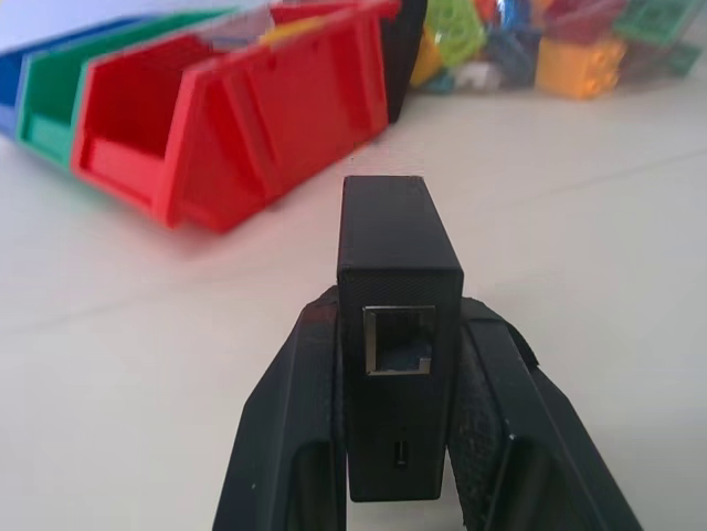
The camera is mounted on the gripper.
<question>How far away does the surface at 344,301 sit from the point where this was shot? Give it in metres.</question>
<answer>0.070 m</answer>
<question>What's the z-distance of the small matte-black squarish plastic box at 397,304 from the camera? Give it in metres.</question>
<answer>0.070 m</answer>
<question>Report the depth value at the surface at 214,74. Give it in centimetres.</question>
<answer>19.5 cm</answer>
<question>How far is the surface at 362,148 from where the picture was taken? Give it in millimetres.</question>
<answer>294 mm</answer>
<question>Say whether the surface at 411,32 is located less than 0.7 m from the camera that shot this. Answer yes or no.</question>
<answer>Yes</answer>
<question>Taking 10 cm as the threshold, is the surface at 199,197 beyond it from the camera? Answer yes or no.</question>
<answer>Yes</answer>
